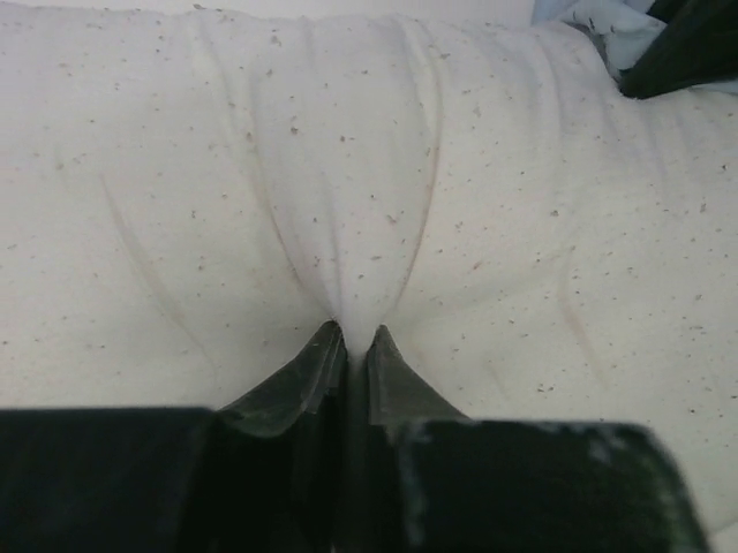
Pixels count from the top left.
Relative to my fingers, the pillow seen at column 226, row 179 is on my left.
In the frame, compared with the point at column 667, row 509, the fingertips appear higher.
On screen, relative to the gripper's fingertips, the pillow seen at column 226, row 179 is higher.
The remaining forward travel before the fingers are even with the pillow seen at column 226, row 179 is 58 mm.
